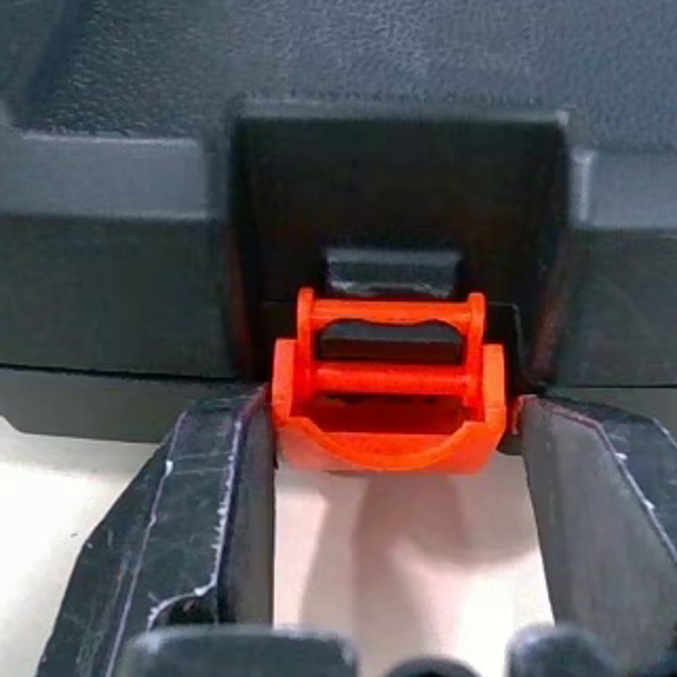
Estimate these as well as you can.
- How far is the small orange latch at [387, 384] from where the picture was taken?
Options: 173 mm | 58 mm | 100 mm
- 100 mm
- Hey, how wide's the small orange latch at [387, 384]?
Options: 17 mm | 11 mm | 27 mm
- 27 mm
